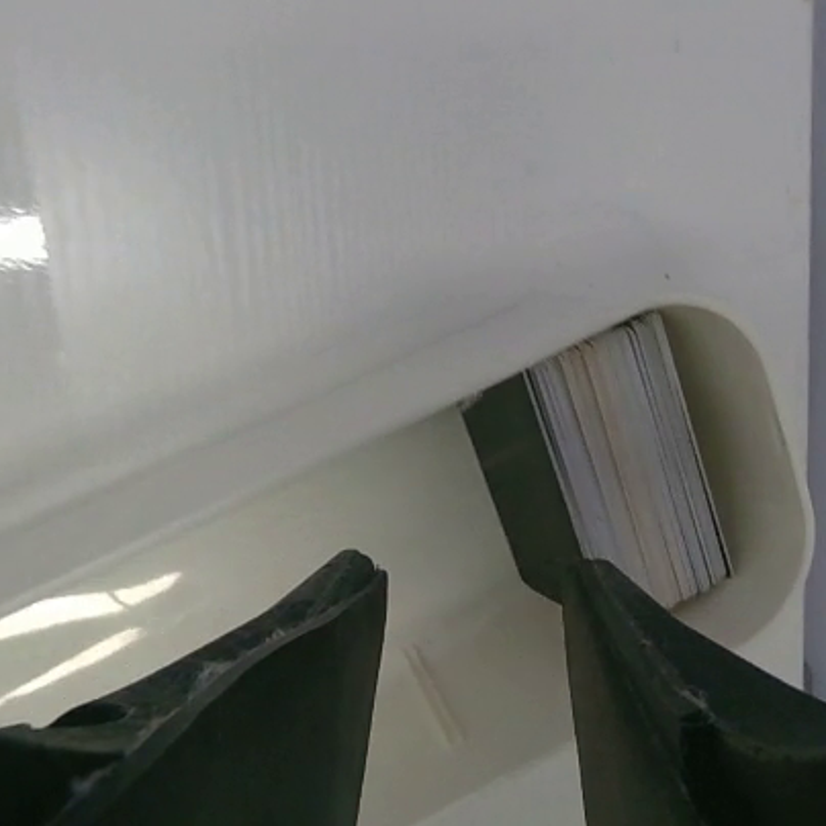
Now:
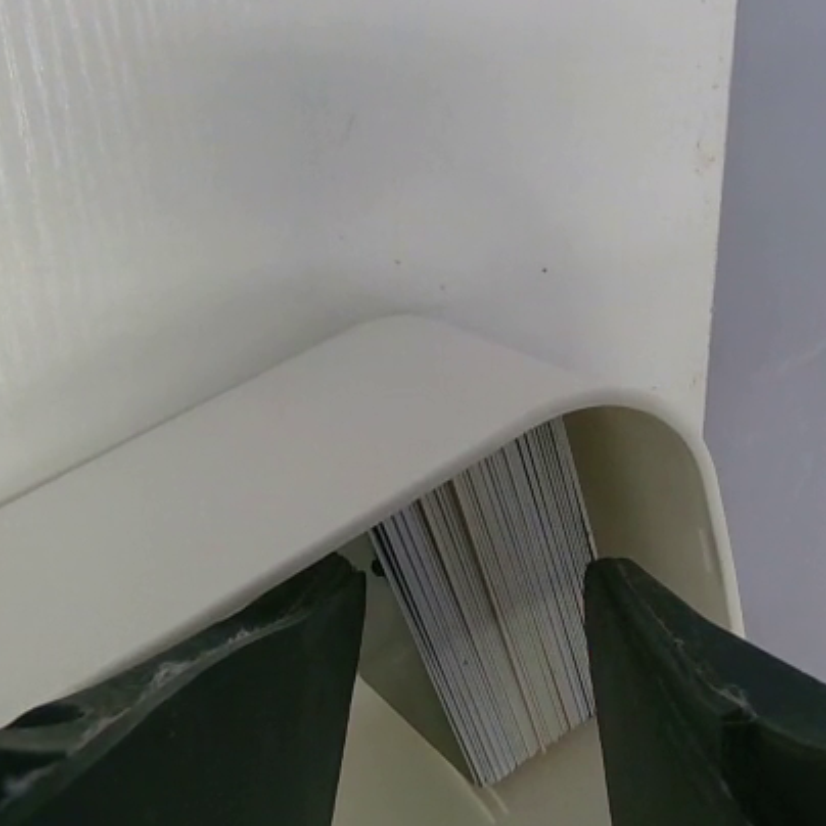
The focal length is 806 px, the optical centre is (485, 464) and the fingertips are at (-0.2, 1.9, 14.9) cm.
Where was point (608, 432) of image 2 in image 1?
[696, 343]
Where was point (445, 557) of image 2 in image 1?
[581, 419]
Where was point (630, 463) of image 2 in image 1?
[713, 368]
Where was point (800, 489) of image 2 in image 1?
out of view
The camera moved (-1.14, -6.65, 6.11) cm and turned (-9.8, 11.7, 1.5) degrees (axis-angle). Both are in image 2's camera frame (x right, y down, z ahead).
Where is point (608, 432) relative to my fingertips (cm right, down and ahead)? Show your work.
In image 1: (696, 343)
Lens distortion: small
Without the rotation = (696, 343) rotated by (9.8, -11.7, -1.5) degrees = (526, 199)
Disparity in y = 199 - 432 = -233 px
Pixels from centre = 199 - 464 = -265 px
Depth = (focal length × move down - pixels from centre × move ahead) / disparity = (806 × (-6.65) - (-265) × 6.11) / (-233) = (-5359.9 - (-1619.15)) / (-233) = -3740.75 / (-233) = 16.1 cm
Right of the camera = (x - centre x) × depth / focal length = (608 - 485) × 16.1 / 806 = 2.5 cm
Down from the camera = (y - centre y) × depth / focal length = (432 - 464) × 16.1 / 806 = -0.6 cm
From the fingertips = (right, down, depth) - fingertips = (2.5, -0.6, 16.1) - (-0.2, 1.9, 14.9) = (2.7, -2.5, 1.2) cm
Between the fingers? no
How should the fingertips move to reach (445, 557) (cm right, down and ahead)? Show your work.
In image 1: (581, 419)
Lens distortion: small
Without the rotation = (581, 419) rotated by (9.8, -11.7, -1.5) degrees = (413, 278)
Disparity in y = 278 - 557 = -279 px
Pixels from centre = 278 - 464 = -186 px
Depth = (focal length × move down - pixels from centre × move ahead) / disparity = (806 × (-6.65) - (-186) × 6.11) / (-279) = (-5359.9 - (-1136.46)) / (-279) = -4223.44 / (-279) = 15.1 cm
Right of the camera = (x - centre x) × depth / focal length = (445 - 485) × 15.1 / 806 = -0.7 cm
Down from the camera = (y - centre y) × depth / focal length = (557 - 464) × 15.1 / 806 = 1.7 cm
From the fingertips = (right, down, depth) - fingertips = (-0.7, 1.7, 15.1) - (-0.2, 1.9, 14.9) = (-0.5, -0.2, 0.2) cm
Between the fingers? yes
